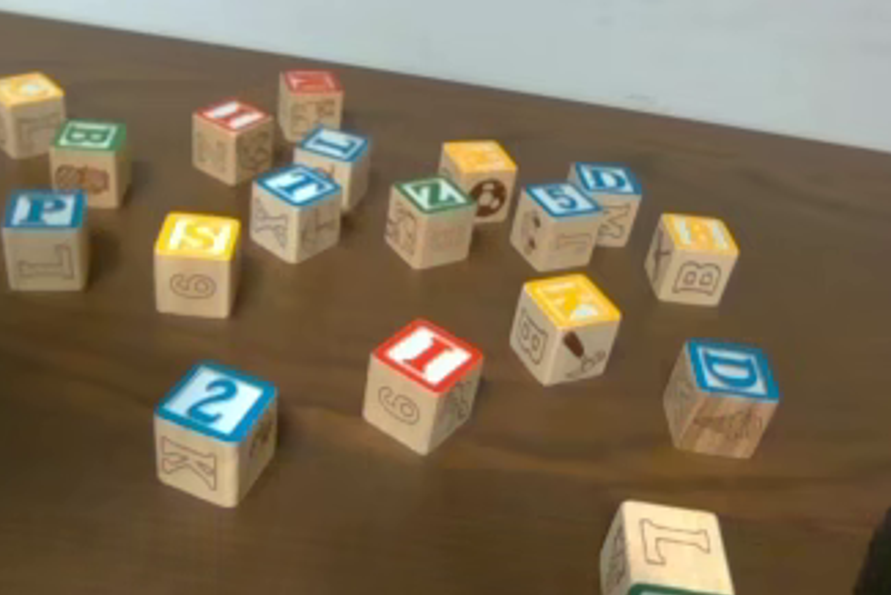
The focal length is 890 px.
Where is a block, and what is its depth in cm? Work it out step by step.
Pixel: (220, 409)
Opposite edges: (194, 494), (235, 371)
Size in the image = √((235 − 194)² + (494 − 371)²) = 130 px
Real size ≈ 4.1 cm
Distance from the camera = focal length × real size ÷ size in the image = 890 × 4.1 ÷ 130 = 28.1 cm
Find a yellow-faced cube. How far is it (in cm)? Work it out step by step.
Pixel: (566, 316)
Opposite edges: (511, 330), (618, 330)
Size in the image = 618 − 511 = 107 px
Real size ≈ 4.2 cm
Distance from the camera = focal length × real size ÷ size in the image = 890 × 4.2 ÷ 107 = 34.9 cm
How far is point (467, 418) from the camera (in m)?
0.334
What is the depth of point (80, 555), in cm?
26.6
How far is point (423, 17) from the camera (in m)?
0.578
